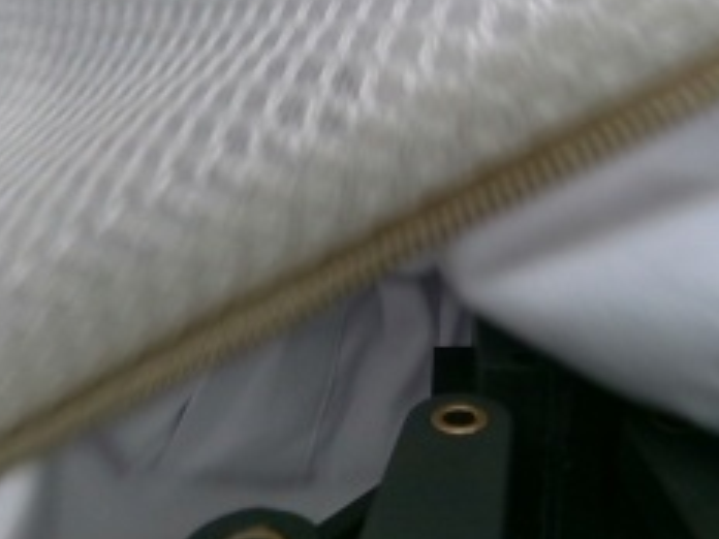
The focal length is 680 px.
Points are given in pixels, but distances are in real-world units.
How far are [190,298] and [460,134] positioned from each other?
0.045 m

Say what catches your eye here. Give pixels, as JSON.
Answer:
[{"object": "mesh", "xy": [268, 103]}]

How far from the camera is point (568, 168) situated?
0.066m

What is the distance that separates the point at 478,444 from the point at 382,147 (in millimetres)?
39

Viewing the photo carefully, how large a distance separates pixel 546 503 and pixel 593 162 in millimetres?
40

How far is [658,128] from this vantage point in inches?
2.45

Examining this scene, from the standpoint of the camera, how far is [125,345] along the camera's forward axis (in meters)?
0.091

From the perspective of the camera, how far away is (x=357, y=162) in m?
0.087

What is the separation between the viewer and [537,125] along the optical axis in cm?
6.6

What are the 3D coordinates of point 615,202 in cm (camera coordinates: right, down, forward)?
(2.7, -0.7, 6.8)

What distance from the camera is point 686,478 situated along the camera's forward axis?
0.060 m

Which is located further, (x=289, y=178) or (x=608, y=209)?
(x=289, y=178)

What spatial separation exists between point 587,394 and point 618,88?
0.035m

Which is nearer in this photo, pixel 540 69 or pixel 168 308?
pixel 540 69

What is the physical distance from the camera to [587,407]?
75mm

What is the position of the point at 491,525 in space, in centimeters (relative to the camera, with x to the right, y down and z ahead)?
(1.1, 2.2, 5.6)

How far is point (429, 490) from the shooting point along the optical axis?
2.41 inches
